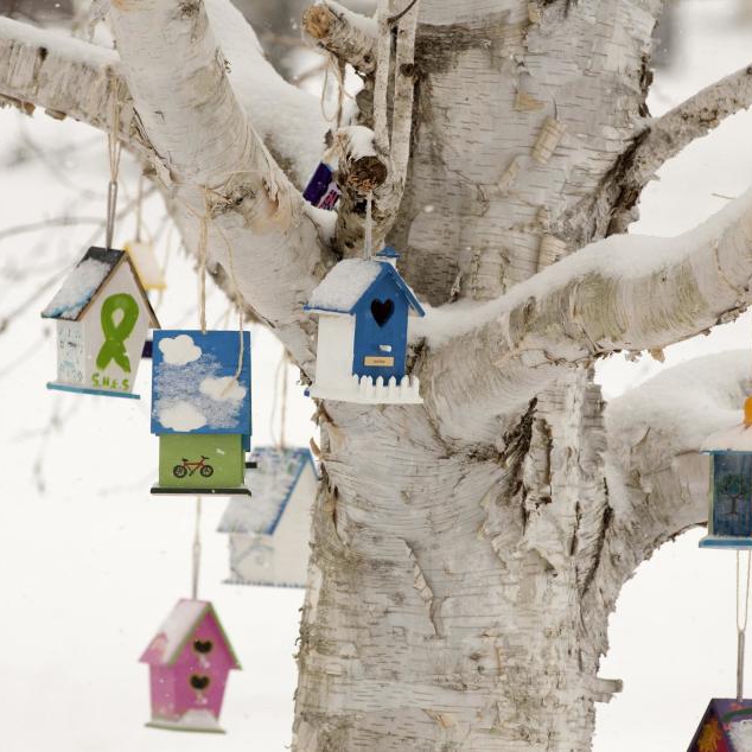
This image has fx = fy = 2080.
Comparing the blue birdhouse with heart near (364,332) with the snowy branch near (700,123), the object at greater depth is the snowy branch.
Measured along its longest side, the blue birdhouse with heart near (364,332) is about 0.14 metres.
A ruler laid along the hanging string near (114,161) would read about 0.19 metres.
Of the pink birdhouse near (189,669) and the hanging string near (114,161), the shallower in depth is the hanging string.
